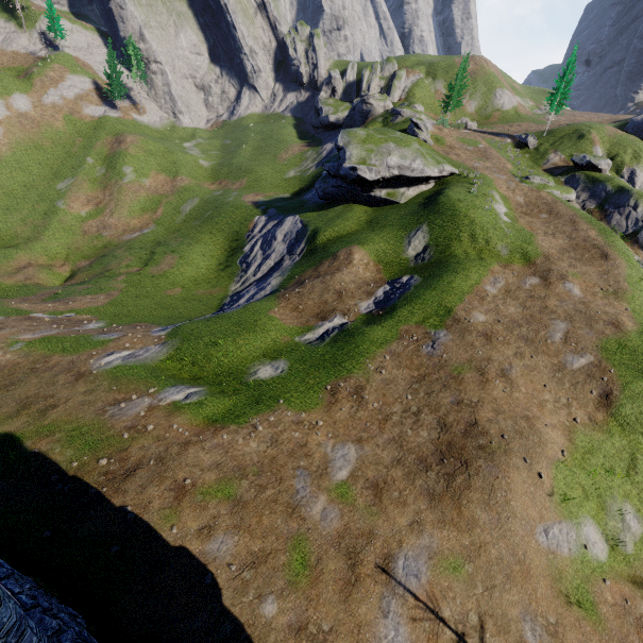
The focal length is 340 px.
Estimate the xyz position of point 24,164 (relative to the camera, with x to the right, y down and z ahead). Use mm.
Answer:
(-45476, -24166, 53147)

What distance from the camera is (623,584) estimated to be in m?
13.8

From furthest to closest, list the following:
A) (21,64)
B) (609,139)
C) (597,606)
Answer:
(21,64)
(609,139)
(597,606)

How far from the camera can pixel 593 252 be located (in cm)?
2814

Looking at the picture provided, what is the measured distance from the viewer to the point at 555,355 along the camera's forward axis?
2023 centimetres

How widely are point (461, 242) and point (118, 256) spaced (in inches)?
1612

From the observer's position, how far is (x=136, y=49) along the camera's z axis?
61845mm

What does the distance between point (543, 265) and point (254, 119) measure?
67.8 metres

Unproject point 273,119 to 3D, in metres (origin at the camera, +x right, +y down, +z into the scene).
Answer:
(-10.02, -42.58, 71.84)

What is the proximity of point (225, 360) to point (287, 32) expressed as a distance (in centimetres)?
7975

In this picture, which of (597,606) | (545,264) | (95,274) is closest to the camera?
(597,606)

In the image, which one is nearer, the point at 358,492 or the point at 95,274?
the point at 358,492

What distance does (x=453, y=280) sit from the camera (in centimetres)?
2560

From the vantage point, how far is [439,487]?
1501cm

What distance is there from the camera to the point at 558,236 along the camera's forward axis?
30274mm

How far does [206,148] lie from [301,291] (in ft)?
177

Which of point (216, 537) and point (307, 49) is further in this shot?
point (307, 49)

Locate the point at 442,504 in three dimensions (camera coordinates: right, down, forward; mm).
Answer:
(5235, 7878, 14571)

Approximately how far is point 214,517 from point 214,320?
53.1 ft

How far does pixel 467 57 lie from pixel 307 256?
45175mm

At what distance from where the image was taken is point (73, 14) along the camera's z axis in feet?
247

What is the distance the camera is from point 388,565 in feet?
41.7

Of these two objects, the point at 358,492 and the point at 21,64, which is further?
the point at 21,64
